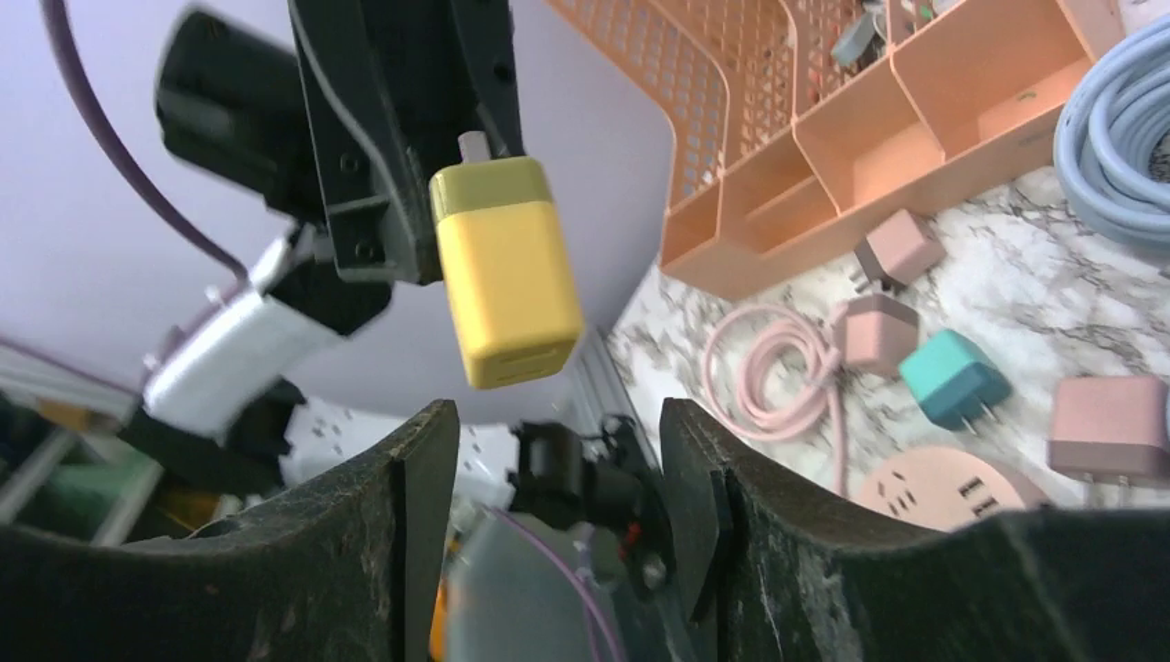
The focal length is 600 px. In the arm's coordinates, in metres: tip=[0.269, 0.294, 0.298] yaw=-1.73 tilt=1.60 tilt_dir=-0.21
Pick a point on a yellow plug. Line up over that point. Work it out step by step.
Yellow plug: pixel (513, 302)
Where the gripper would land: (1115, 604)
Gap right in the picture ≈ 0.025 m (measured parallel to the ground, though from here the point appears left of the landing spot)
Gap up in the picture ≈ 0.002 m
Picture right, in the arm's axes = (cos(yaw), sin(yaw)) = (cos(-1.73), sin(-1.73)) = (-0.159, -0.987)
Picture up, in the arm's axes = (-sin(yaw), cos(yaw)) = (0.987, -0.159)
Move = gap right * picture right + gap up * picture up = 0.025 * (-0.159, -0.987) + 0.002 * (0.987, -0.159) = (-0.002, -0.025) m
New position = tip + move = (0.269, 0.294) + (-0.002, -0.025) = (0.267, 0.269) m
Length of the move = sqrt((-0.002)^2 + (-0.025)^2) = 0.025 m
Lined up before the move (within 0.02 m)? 0.025 >= 0.02, so no
